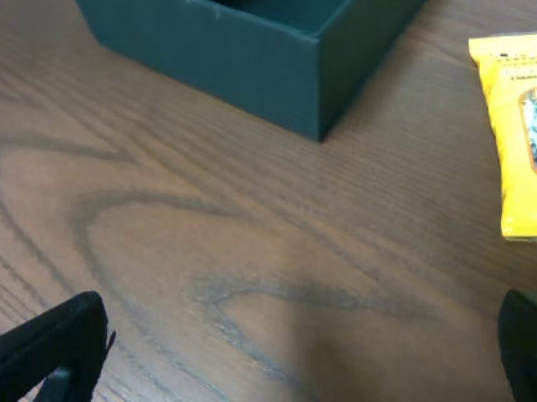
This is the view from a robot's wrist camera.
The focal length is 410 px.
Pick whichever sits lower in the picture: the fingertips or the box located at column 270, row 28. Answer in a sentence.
The fingertips are lower in the picture.

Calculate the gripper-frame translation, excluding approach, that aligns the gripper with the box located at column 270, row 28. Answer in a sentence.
The end effector points straight at the box located at column 270, row 28 after shifting 1.4cm left and 5.5cm up.

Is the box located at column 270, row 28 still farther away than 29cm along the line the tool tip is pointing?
nope

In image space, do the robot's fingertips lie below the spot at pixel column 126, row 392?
Nope.

